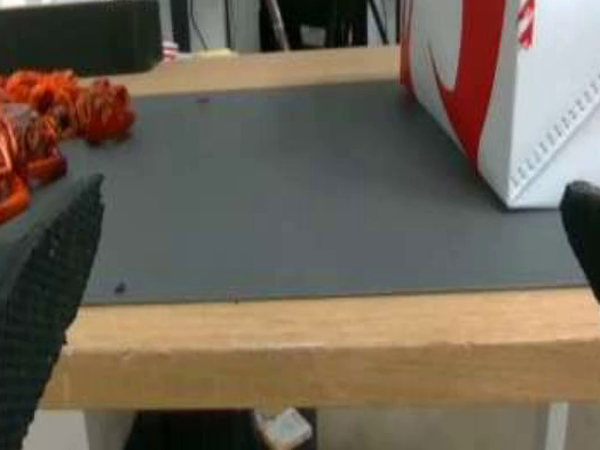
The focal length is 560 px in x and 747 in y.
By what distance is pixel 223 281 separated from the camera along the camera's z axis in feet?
0.872

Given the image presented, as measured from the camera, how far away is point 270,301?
0.249 m

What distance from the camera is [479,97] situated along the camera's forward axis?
32.9 centimetres

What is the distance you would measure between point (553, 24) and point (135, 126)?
1.199ft

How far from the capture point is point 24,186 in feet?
1.189

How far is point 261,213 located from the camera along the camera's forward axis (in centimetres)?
32.6

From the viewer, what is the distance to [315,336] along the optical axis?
225 mm

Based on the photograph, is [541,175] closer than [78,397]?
No

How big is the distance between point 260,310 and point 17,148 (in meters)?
0.215

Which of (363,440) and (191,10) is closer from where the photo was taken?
(363,440)

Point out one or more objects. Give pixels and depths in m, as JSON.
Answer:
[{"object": "black tissue box", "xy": [70, 34], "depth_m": 0.747}]

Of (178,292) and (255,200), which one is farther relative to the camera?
(255,200)

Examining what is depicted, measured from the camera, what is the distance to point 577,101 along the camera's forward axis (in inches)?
11.36

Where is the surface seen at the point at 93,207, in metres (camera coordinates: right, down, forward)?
(-0.043, -0.003, 0.116)

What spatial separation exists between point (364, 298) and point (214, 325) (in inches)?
2.55

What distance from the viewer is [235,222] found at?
32.0 cm

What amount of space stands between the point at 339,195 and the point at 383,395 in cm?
13.5

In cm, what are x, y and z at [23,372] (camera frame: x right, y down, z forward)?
(-4.3, 1.7, 8.7)
